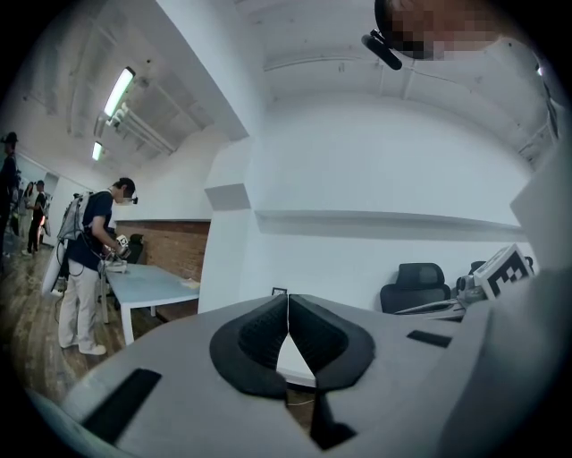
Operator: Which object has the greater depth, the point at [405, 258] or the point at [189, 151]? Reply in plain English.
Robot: Out of the point at [405, 258] and the point at [189, 151], the one further from the camera is the point at [189, 151].
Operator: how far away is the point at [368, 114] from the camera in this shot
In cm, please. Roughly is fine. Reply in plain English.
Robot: As far as I can tell, the point at [368, 114] is 95 cm from the camera.
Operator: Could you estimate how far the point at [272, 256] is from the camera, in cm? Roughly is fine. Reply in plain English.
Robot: The photo places the point at [272, 256] at a depth of 102 cm.
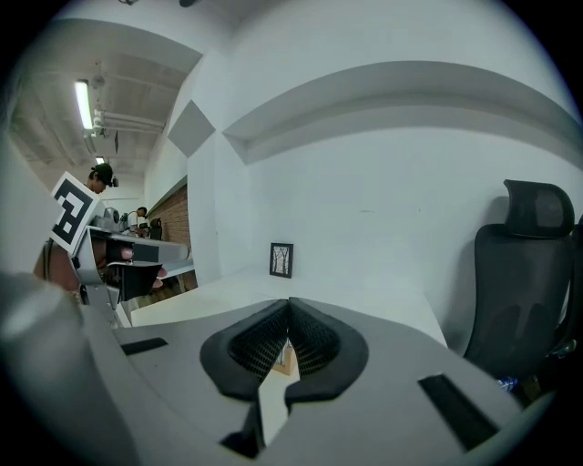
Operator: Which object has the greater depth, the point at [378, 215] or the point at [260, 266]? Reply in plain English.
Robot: Out of the point at [378, 215] and the point at [260, 266], the one further from the camera is the point at [260, 266].
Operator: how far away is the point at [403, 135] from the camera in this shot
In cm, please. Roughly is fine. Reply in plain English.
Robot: As far as I can tell, the point at [403, 135] is 34 cm from the camera.
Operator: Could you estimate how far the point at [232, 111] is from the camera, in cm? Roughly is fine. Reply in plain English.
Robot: The photo places the point at [232, 111] at a depth of 48 cm.
